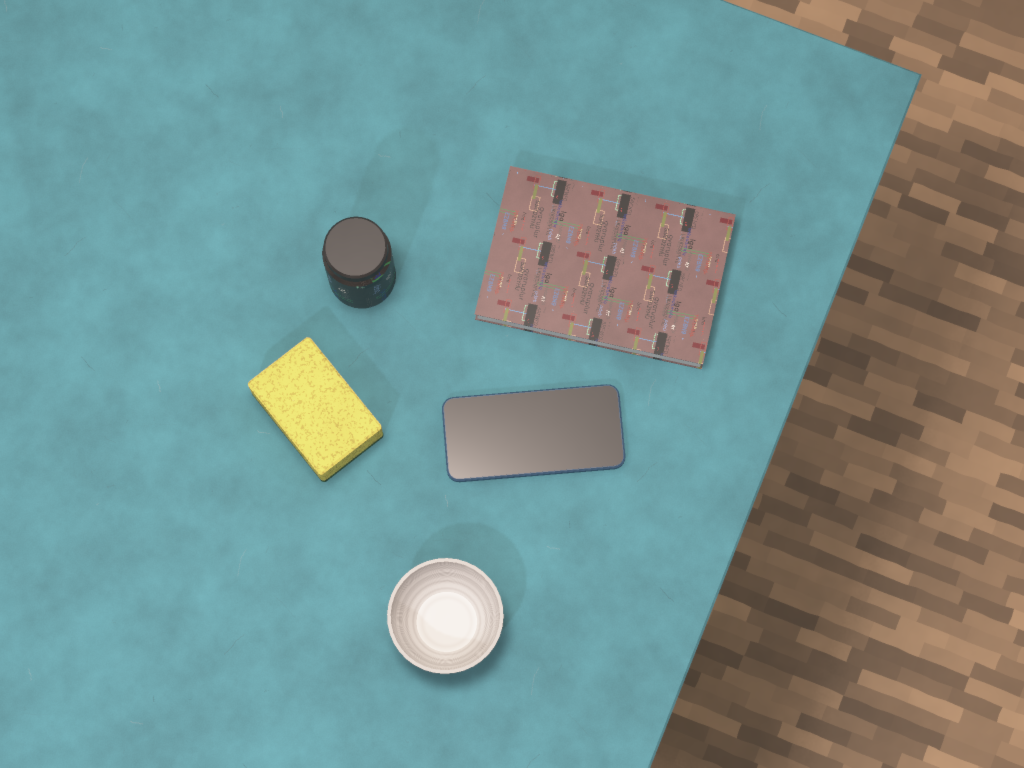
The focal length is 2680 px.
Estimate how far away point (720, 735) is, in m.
3.15
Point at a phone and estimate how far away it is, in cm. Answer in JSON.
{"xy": [533, 433], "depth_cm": 239.7}
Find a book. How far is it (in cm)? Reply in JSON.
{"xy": [605, 267], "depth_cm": 242.0}
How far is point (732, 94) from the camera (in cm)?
247.7
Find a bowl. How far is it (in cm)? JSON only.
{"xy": [445, 615], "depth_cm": 236.4}
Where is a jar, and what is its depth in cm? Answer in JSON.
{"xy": [359, 262], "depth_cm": 234.0}
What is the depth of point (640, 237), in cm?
242.6
